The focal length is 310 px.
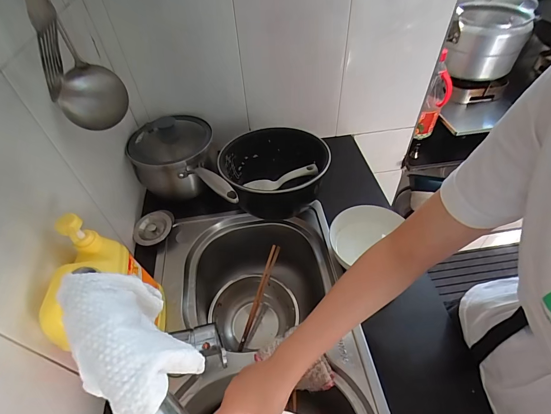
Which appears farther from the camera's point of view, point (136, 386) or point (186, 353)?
point (186, 353)

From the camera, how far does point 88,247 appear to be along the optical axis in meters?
0.41

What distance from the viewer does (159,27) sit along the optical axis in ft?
2.50

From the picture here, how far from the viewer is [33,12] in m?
0.30

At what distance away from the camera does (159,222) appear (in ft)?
2.20

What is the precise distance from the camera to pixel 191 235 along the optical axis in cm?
68.4

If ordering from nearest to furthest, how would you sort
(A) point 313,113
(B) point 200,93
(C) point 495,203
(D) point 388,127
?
(C) point 495,203 < (D) point 388,127 < (B) point 200,93 < (A) point 313,113

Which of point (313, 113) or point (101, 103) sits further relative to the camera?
point (313, 113)

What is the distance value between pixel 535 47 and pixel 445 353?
52.10 inches

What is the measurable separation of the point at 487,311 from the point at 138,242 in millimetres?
632

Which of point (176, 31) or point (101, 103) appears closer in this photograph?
point (101, 103)

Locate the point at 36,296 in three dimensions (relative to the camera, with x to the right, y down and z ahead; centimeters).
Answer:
(-28.7, 10.7, 36.7)

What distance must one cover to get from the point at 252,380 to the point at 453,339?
37.7 cm

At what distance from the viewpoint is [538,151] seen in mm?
228

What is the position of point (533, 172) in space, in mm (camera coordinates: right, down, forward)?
(201, -27, 239)

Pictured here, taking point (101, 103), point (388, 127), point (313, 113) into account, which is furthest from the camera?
point (313, 113)

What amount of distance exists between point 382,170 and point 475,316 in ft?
2.09

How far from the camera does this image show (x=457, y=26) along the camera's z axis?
0.91 metres

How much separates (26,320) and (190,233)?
0.35 m

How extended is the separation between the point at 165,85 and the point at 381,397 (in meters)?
1.05

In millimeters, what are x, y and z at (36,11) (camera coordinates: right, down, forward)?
(-239, -196, 307)

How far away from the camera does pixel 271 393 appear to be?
354 millimetres

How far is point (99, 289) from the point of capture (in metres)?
0.21
